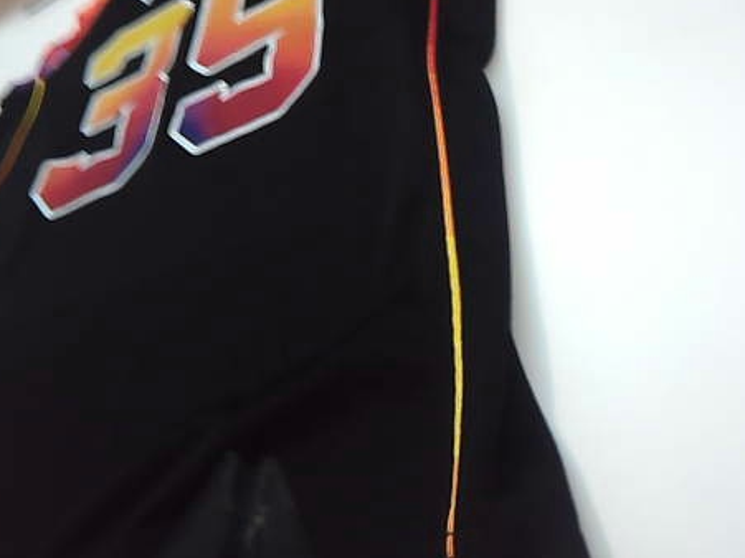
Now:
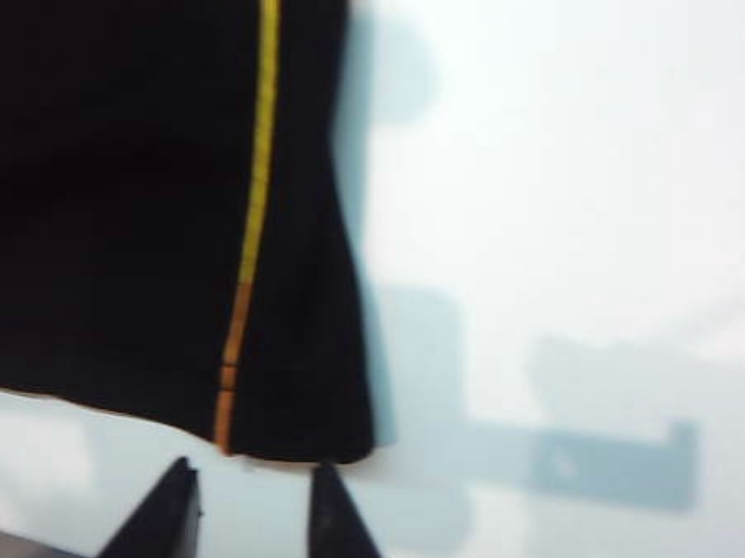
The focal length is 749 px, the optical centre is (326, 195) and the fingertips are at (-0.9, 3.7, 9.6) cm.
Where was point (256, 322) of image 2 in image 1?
[465, 489]
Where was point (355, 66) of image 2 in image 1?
[524, 283]
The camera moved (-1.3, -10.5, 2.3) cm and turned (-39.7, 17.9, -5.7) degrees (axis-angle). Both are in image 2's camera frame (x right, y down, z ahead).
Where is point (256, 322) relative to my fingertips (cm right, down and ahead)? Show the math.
In image 1: (465, 489)
Lens distortion: small
Without the rotation = (465, 489) rotated by (39.7, -17.9, 5.7) degrees = (217, -56)
Disparity in y = -56 − 322 = -378 px
Pixels from centre = -56 − 195 = -251 px
Depth = (focal length × move down − pixels from centre × move ahead) / disparity = (749 × (-10.5) − (-251) × 2.3) / (-378) = (-7864.5 − (-577.3)) / (-378) = -7287.2 / (-378) = 19.3 cm
Right of the camera = (x − centre x) × depth / focal length = (256 − 326) × 19.3 / 749 = -1.8 cm
Down from the camera = (y − centre y) × depth / focal length = (322 − 195) × 19.3 / 749 = 3.3 cm
From the fingertips = (right, down, depth) − fingertips = (-1.8, 3.3, 19.3) − (-0.9, 3.7, 9.6) = (-0.9, -0.4, 9.7) cm
Between the fingers? no
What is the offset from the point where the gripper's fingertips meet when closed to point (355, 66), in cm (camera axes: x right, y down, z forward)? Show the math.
In image 1: (524, 283)
Lens distortion: small
Without the rotation = (524, 283) rotated by (39.7, -17.9, 5.7) degrees = (307, -277)
Disparity in y = -277 − 66 = -343 px
Pixels from centre = -277 − 195 = -472 px
Depth = (focal length × move down − pixels from centre × move ahead) / disparity = (749 × (-10.5) − (-472) × 2.3) / (-343) = (-7864.5 − (-1085.6)) / (-343) = -6778.9 / (-343) = 19.8 cm
Right of the camera = (x − centre x) × depth / focal length = (355 − 326) × 19.8 / 749 = 0.8 cm
Down from the camera = (y − centre y) × depth / focal length = (66 − 195) × 19.8 / 749 = -3.4 cm
From the fingertips = (right, down, depth) − fingertips = (0.8, -3.4, 19.8) − (-0.9, 3.7, 9.6) = (1.7, -7.1, 10.2) cm
Between the fingers? no
